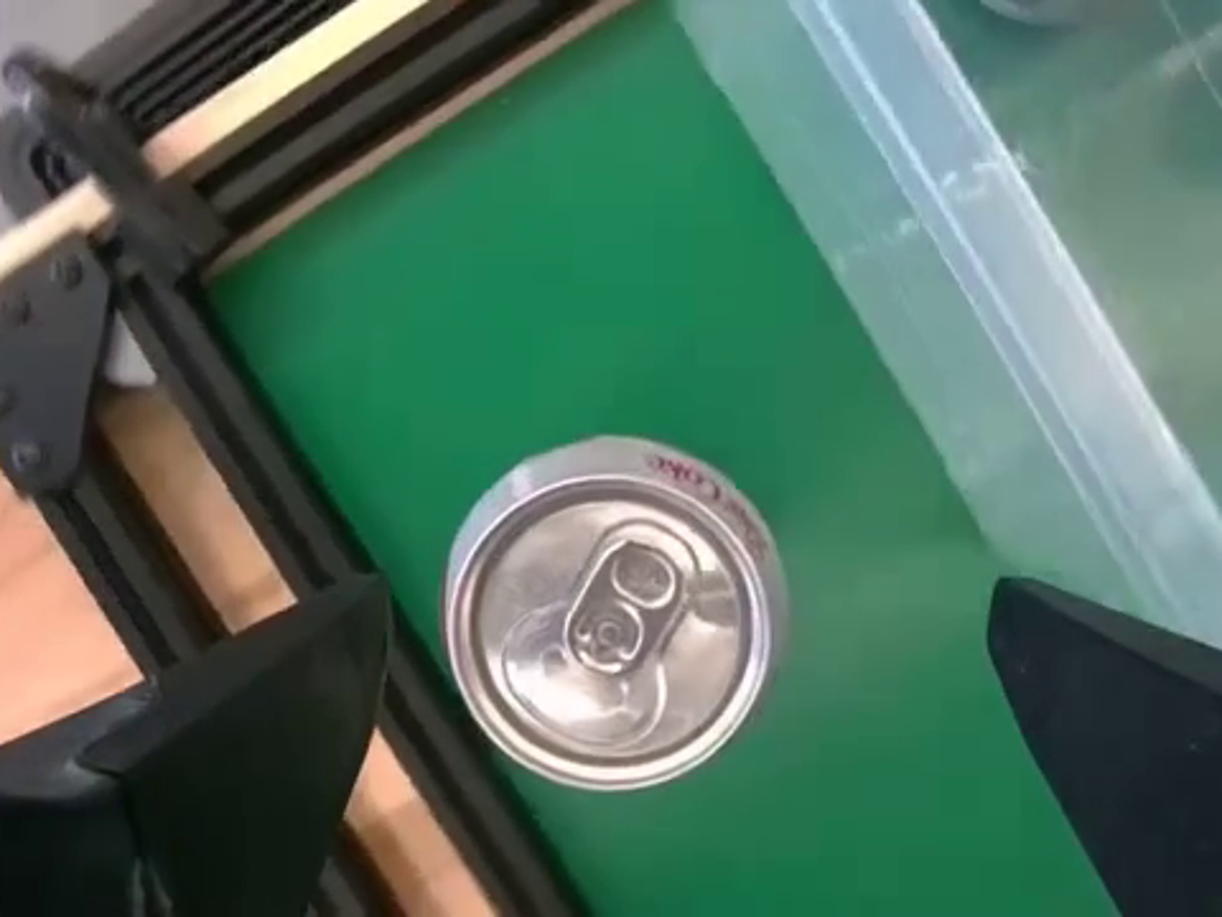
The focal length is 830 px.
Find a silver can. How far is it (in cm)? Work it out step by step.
Position in the image: (617, 602)
Edges: (614, 439), (614, 788)
Size in the image = 788 - 439 = 349 px
Actual size ≈ 6.2 cm
Depth = focal length * actual size / size in the image = 830 * 6.2 / 349 = 14.7 cm
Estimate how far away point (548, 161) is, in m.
0.26
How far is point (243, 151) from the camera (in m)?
0.25
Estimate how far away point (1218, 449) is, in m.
0.26
